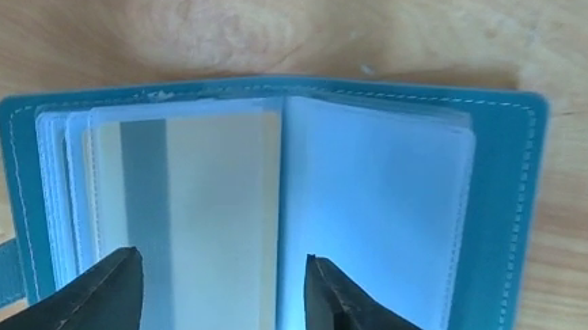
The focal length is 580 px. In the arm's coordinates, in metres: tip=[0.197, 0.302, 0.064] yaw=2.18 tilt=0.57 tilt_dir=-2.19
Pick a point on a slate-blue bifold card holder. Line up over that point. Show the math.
Slate-blue bifold card holder: at (247, 173)
Going straight down, the gripper lands at: (251, 213)
Error right in the picture ≈ -0.001 m
Error up in the picture ≈ 0.013 m
Picture right, in the arm's axes = (cos(yaw), sin(yaw)) = (cos(2.18), sin(2.18)) = (-0.572, 0.820)
Picture up, in the arm's axes = (-sin(yaw), cos(yaw)) = (-0.820, -0.572)
Move = error right × picture right + error up × picture up = -0.001 × (-0.572, 0.820) + 0.013 × (-0.820, -0.572) = (-0.010, -0.008) m
New position = tip + move = (0.197, 0.302) + (-0.010, -0.008) = (0.187, 0.294) m
Length of the move = √((-0.010)² + (-0.008)²) = 0.013 m
Lined up before moving (within 0.02 m)? 0.013 < 0.02, so yes
